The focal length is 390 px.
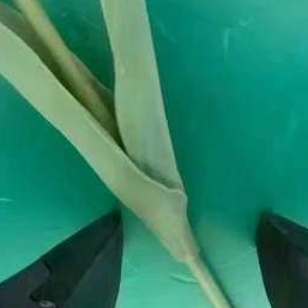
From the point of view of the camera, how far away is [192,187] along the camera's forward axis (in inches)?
4.25

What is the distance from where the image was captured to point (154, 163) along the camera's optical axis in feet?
0.326

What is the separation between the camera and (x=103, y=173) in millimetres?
101

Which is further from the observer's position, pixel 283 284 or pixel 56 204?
pixel 56 204

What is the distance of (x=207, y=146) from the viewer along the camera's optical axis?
10.5 centimetres

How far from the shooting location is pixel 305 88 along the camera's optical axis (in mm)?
99

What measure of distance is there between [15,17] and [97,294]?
0.069 m

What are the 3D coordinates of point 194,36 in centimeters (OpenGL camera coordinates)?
(1.0, 2.9, -9.7)

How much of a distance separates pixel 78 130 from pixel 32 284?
43mm

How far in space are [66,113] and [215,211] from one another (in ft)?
0.160

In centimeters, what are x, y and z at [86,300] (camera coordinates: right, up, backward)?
(-1.2, -2.7, -7.1)

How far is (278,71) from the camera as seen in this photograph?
0.098 meters

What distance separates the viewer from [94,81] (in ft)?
0.327

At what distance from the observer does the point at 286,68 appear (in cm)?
9.8

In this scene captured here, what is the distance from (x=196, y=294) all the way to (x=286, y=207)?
0.038 m

